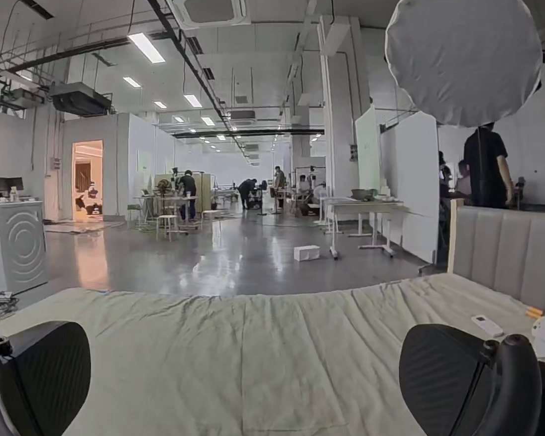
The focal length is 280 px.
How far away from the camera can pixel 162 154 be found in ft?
25.034

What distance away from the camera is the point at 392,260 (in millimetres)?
3431

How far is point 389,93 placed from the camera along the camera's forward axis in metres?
6.815

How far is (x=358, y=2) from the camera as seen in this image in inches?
198.60

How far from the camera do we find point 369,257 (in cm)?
369.3

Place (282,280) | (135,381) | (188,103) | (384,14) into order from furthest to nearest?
(188,103)
(384,14)
(282,280)
(135,381)

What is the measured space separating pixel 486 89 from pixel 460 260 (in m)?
0.870

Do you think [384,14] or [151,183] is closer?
[384,14]

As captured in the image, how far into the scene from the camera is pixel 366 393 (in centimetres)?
57.7

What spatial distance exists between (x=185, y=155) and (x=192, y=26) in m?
4.894

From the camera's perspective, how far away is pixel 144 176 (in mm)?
7244

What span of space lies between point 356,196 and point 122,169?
5.825m

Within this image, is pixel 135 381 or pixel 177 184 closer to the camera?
pixel 135 381

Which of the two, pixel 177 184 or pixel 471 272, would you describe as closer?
pixel 471 272

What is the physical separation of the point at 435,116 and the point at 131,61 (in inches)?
306.79

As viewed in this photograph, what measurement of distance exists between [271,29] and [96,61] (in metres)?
4.893

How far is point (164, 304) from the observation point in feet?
3.621

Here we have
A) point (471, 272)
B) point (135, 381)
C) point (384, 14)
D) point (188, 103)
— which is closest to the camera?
point (135, 381)

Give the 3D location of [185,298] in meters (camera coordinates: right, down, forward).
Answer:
(-0.376, 0.363, 1.184)

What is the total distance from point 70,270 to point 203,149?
569.1cm

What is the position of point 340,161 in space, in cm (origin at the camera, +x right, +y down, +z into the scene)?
(153.2, -124.3, 617.8)

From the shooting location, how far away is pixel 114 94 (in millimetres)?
6784

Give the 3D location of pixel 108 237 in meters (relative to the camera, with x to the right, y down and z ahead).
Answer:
(-3.216, 0.444, 4.975)
